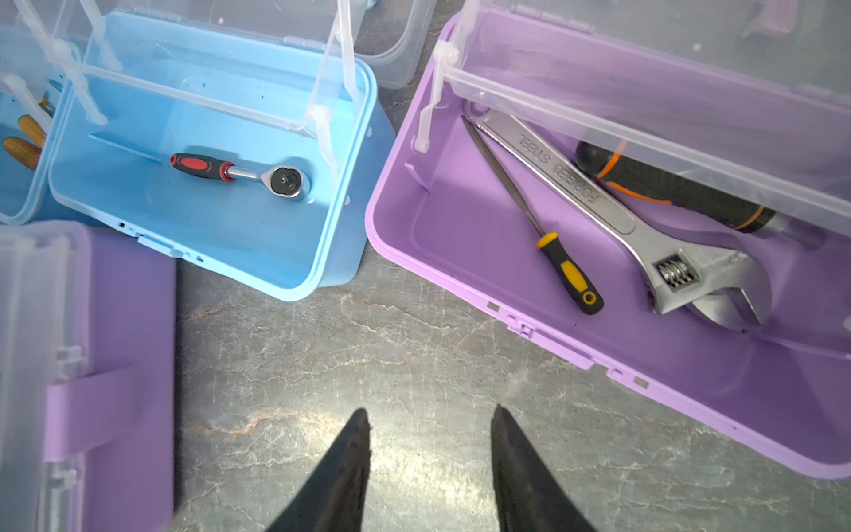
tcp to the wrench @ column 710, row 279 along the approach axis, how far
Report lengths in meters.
0.115 meters

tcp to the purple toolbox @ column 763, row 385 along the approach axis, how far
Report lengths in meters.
0.075 meters

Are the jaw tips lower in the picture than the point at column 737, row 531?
no

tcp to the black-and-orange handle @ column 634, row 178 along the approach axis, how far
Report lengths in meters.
0.142 meters

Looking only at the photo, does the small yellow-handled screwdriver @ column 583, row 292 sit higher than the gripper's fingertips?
yes

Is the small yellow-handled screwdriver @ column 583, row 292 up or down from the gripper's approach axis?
down

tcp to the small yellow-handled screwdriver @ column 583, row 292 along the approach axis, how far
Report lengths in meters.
0.118 meters

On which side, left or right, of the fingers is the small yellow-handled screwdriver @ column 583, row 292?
right

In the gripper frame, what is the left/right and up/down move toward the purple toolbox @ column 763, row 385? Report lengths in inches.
right by 8.4 inches, then down by 2.5 inches

